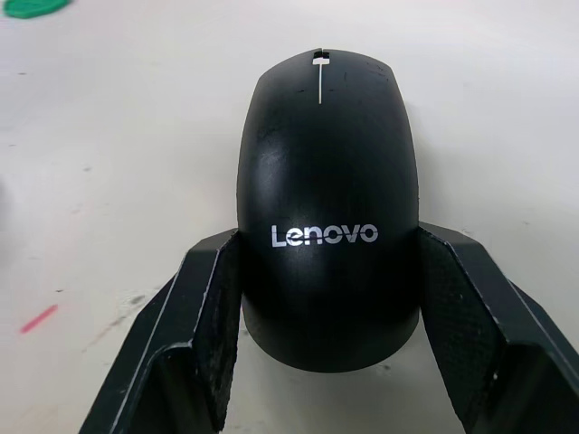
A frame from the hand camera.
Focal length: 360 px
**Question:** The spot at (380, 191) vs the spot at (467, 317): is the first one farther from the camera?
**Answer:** yes

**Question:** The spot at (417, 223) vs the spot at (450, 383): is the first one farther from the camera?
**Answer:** yes

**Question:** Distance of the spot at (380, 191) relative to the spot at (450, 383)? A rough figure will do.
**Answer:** 44 mm

